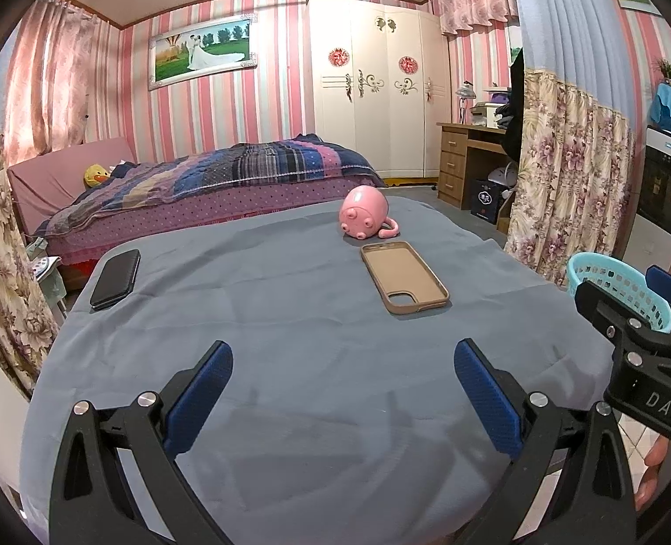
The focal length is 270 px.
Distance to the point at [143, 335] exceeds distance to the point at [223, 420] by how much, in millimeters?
about 76 mm
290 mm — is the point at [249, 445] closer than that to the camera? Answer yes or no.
yes
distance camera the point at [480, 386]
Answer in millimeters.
about 82 mm
